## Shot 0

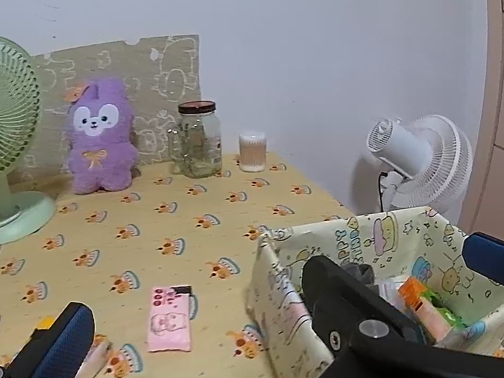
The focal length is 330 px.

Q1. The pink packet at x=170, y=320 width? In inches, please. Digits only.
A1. 1.6

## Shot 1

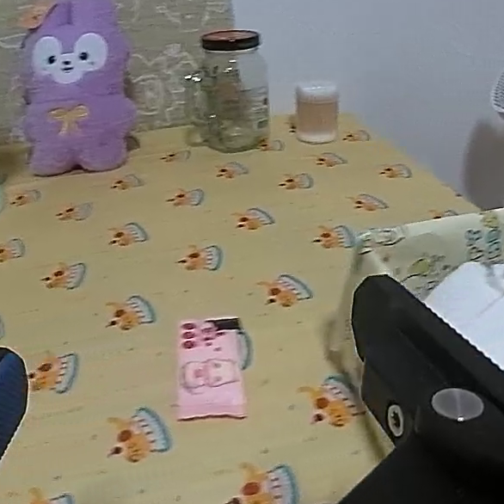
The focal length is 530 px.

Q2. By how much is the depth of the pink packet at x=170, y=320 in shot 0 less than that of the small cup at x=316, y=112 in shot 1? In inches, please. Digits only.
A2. 14.0

